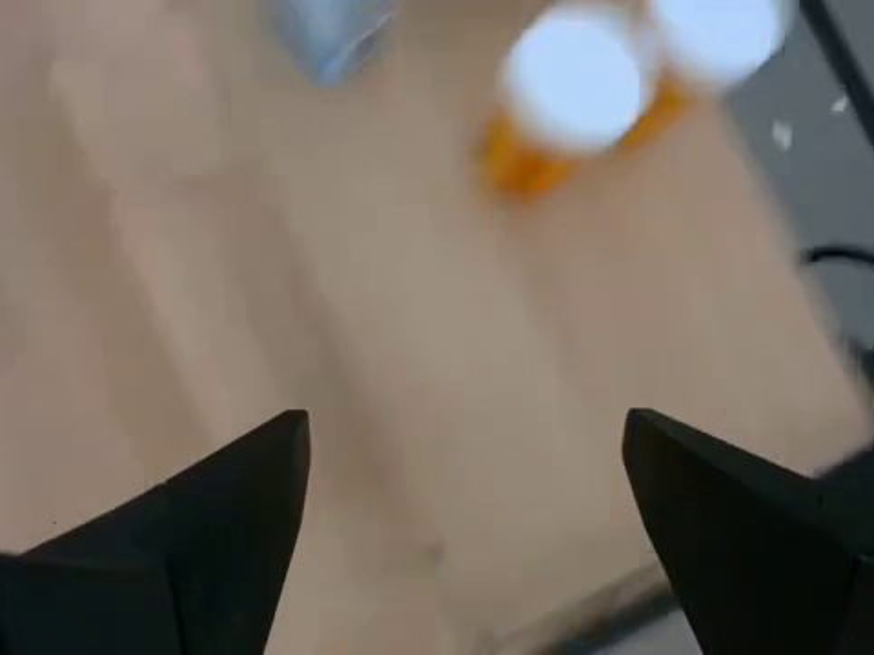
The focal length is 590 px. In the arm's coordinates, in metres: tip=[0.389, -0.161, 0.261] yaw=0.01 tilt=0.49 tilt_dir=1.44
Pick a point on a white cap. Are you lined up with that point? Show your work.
White cap: at (578, 75)
Where the gripper would land: (414, 417)
Offset right in the picture ≈ 0.042 m
Offset up in the picture ≈ 0.100 m
Picture right, in the arm's axes = (cos(yaw), sin(yaw)) = (cos(0.01), sin(0.01)) = (1.000, 0.010)
Picture up, in the arm's axes = (-sin(yaw), cos(yaw)) = (-0.010, 1.000)
Move = offset right × picture right + offset up × picture up = 0.042 × (1.000, 0.010) + 0.100 × (-0.010, 1.000) = (0.041, 0.100) m
Target = tip + move = (0.389, -0.161) + (0.041, 0.100) = (0.430, -0.061) m
Distance to move = √(0.041² + 0.100²) = 0.108 m
Lined up (within 0.02 m)? 0.108 ≥ 0.02, so no
